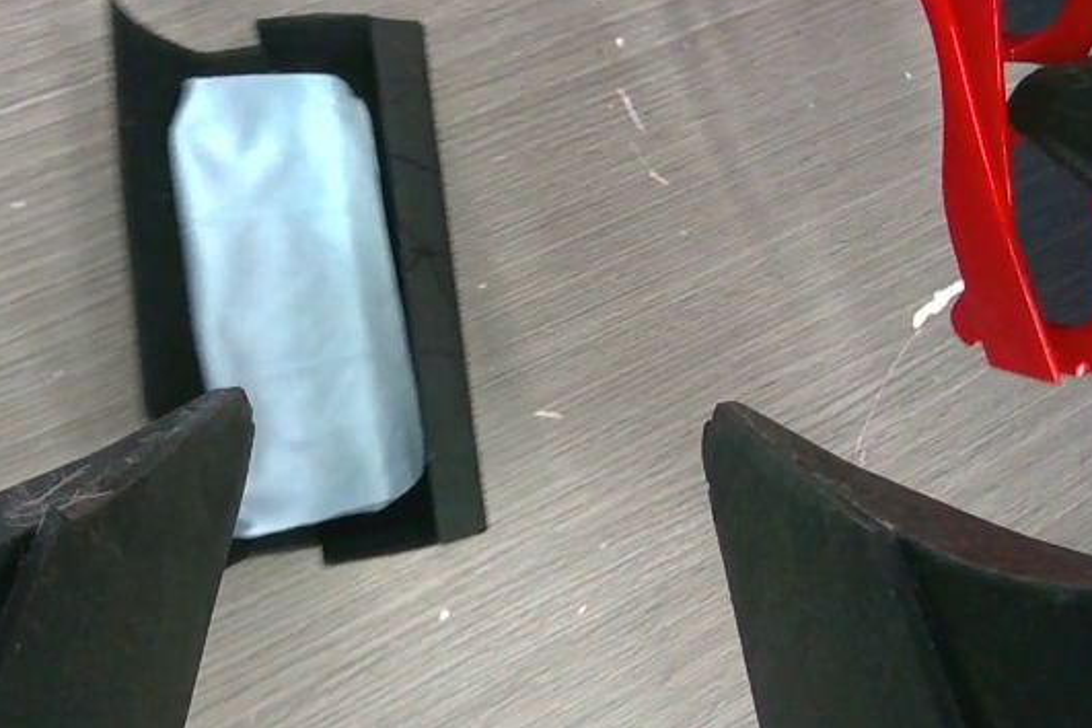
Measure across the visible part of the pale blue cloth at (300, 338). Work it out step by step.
Actual span ≈ 13.8 cm
Opposite edges: (257, 77), (331, 517)
Span in the image = √((331 − 257)² + (517 − 77)²) = 446 px
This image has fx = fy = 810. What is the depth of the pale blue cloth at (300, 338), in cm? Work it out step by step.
Depth = focal length × actual span ÷ span in the image = 810 × 13.8 ÷ 446 = 25.1 cm
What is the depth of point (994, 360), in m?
0.216
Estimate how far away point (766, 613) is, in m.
0.117
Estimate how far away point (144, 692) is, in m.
0.105
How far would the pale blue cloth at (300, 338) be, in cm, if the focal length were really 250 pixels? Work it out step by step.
Depth = focal length × actual span ÷ span in the image = 250 × 13.8 ÷ 446 = 7.7 cm
